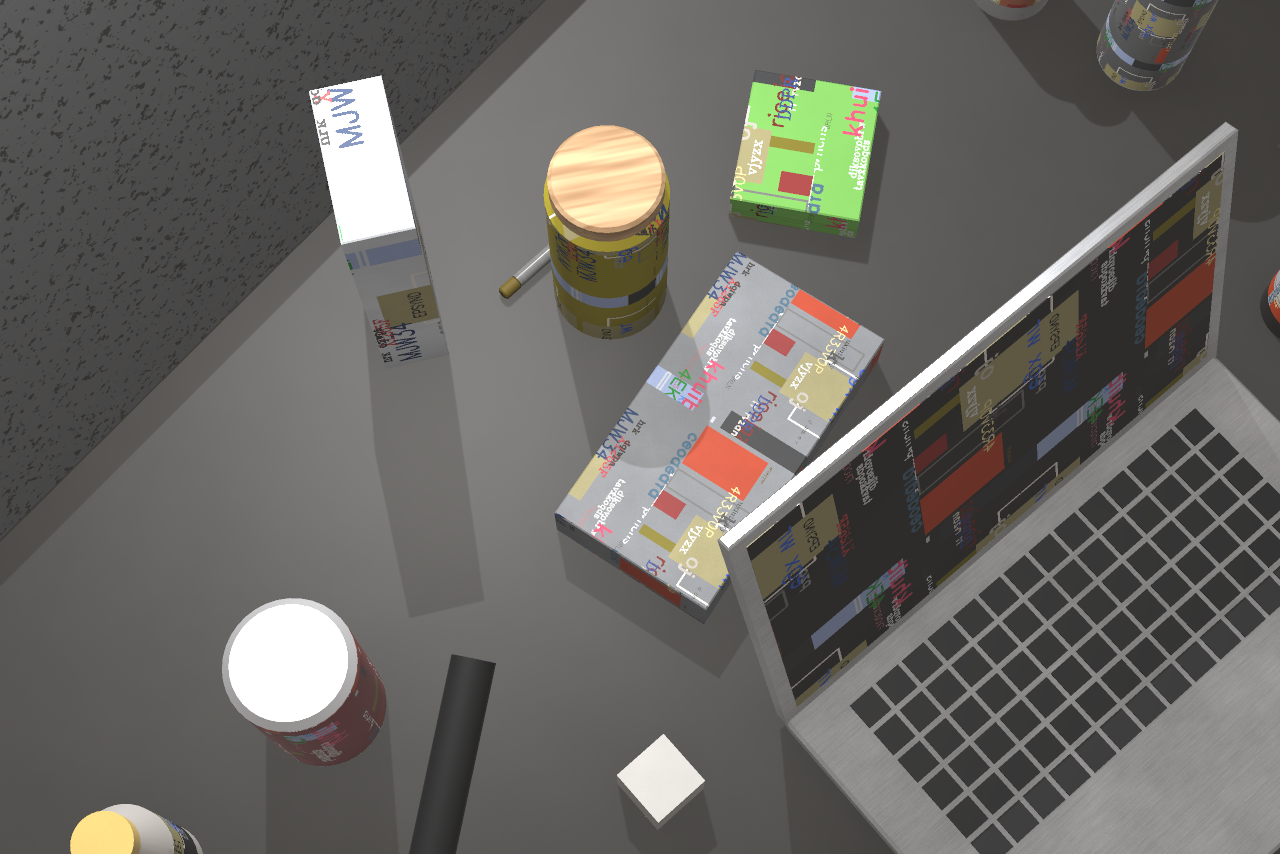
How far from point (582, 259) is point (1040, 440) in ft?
0.851

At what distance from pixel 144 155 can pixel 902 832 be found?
0.780 meters

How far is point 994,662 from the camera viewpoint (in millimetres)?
1048

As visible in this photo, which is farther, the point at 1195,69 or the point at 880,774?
the point at 1195,69

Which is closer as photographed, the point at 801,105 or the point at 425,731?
the point at 425,731

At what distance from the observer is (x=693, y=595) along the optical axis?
1.035 meters

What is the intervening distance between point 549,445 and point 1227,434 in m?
0.383

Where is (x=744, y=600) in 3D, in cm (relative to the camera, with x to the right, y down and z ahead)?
(5.0, 8.2, 91.4)

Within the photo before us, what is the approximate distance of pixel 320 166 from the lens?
66.56 inches

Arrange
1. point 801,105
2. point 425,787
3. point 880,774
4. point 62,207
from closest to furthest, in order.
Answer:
1. point 425,787
2. point 880,774
3. point 801,105
4. point 62,207

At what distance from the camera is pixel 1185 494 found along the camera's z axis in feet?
3.532

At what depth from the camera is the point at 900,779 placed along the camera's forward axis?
1.028m

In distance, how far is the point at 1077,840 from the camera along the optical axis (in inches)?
40.09

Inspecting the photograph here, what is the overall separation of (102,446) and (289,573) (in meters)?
0.133

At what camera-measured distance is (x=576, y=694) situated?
41.52 inches

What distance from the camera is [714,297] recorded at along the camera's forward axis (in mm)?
1088

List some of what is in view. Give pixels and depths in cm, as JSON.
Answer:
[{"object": "box", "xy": [805, 153], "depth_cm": 112.9}]

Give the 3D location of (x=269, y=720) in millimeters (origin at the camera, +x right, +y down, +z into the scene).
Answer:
(-178, 141, 928)
